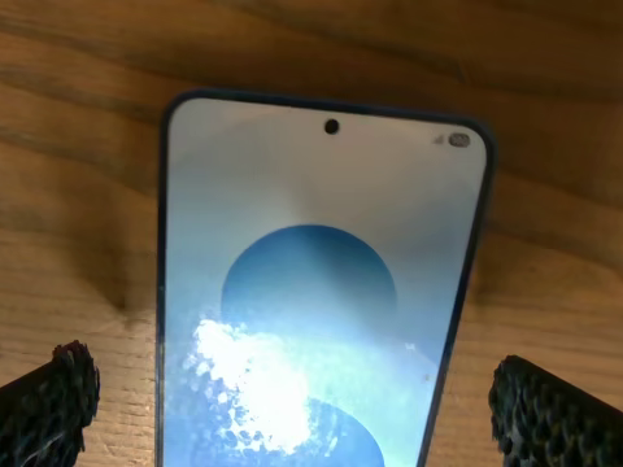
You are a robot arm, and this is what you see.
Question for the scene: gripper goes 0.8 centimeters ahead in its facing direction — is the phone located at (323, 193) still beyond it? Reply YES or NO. YES
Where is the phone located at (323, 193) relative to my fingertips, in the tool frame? 0.8 centimeters to the right; 3.8 centimeters up; 2.0 centimeters forward
